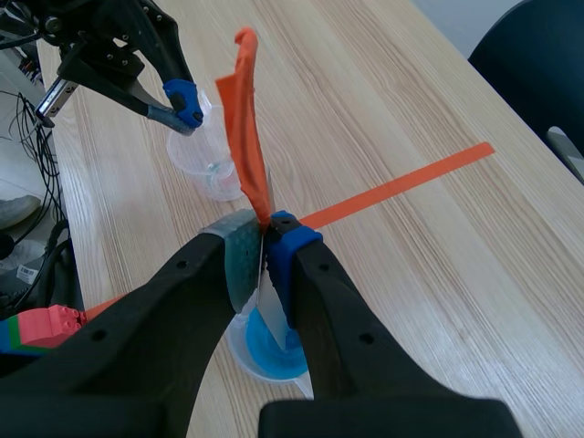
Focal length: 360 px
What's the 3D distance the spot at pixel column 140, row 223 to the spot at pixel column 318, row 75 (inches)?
My estimate is 12.9 inches.
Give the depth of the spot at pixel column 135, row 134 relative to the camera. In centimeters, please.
It's 50.9 centimeters away.
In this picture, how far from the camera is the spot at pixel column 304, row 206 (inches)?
I'd say 17.6 inches.
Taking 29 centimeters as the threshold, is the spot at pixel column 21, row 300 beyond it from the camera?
yes
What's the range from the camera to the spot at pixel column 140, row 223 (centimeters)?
The camera is 45.2 centimeters from the spot at pixel column 140, row 223.
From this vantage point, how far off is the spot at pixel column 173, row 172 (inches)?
18.9 inches from the camera.
